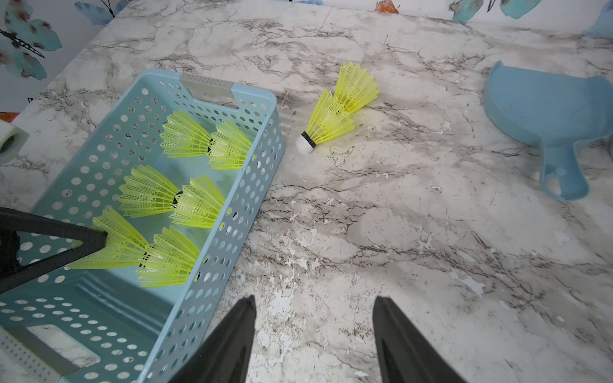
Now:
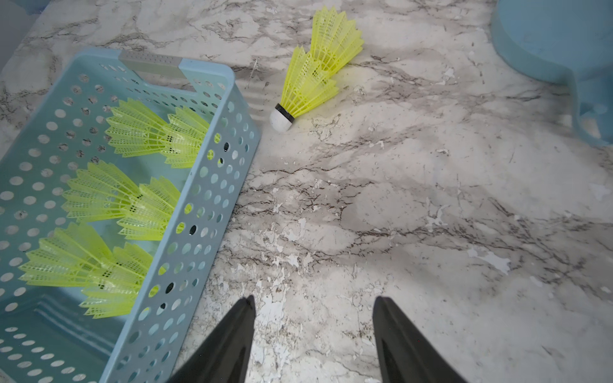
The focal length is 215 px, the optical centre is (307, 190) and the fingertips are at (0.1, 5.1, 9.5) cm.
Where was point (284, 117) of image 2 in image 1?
[308, 143]
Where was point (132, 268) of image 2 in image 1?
[172, 253]
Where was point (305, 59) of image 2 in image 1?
[332, 101]
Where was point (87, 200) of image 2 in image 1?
[137, 193]
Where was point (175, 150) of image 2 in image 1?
[217, 153]
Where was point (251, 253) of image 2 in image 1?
[268, 252]
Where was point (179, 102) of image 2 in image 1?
[220, 116]
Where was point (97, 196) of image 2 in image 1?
[146, 191]
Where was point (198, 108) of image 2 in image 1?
[235, 122]
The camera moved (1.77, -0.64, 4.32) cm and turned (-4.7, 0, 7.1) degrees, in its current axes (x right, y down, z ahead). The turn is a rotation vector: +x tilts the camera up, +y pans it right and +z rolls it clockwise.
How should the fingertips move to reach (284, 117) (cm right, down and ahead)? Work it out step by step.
Match in image 1: (308, 143)
Lens distortion: small
Corrected for the turn = (308, 143) rotated by (4.7, 0, -7.1) degrees = (301, 124)
Disparity in x = 301 − 284 = 17 px
Pixels from centre = 301 − 307 = -6 px
Depth = (focal length × move right − pixels from centre × move ahead) ÷ disparity = (215 × 1.77 − (-6) × 4.32) ÷ 17 = (380.55 − (-25.92)) ÷ 17 = 406.47 ÷ 17 = 23.9 cm
Right of the camera ≈ -2.6 cm
Down from the camera ≈ -7.5 cm
Offset = (right, down, depth) − fingertips = (-2.6, -7.5, 23.9) − (0.1, 5.1, 9.5) = (-2.7, -12.6, 14.4) cm
Between the fingers? no
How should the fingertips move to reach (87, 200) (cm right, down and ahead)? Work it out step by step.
Match in image 1: (137, 193)
Lens distortion: small
Corrected for the turn = (137, 193) rotated by (4.7, 0, -7.1) degrees = (138, 196)
Disparity in x = 138 − 87 = 51 px
Pixels from centre = 138 − 307 = -169 px
Depth = (focal length × move right − pixels from centre × move ahead) ÷ disparity = (215 × 1.77 − (-169) × 4.32) ÷ 51 = (380.55 − (-730.08)) ÷ 51 = 1110.63 ÷ 51 = 21.8 cm
Right of the camera = (x − centre x) × depth ÷ focal length = (87 − 307) × 21.8 ÷ 215 = -22.3 cm
Down from the camera = (y − centre y) × depth ÷ focal length = (200 − 190) × 21.8 ÷ 215 = 1.0 cm
Offset = (right, down, depth) − fingertips = (-22.3, 1.0, 21.8) − (0.1, 5.1, 9.5) = (-22.4, -4.1, 12.3) cm
Between the fingers? no
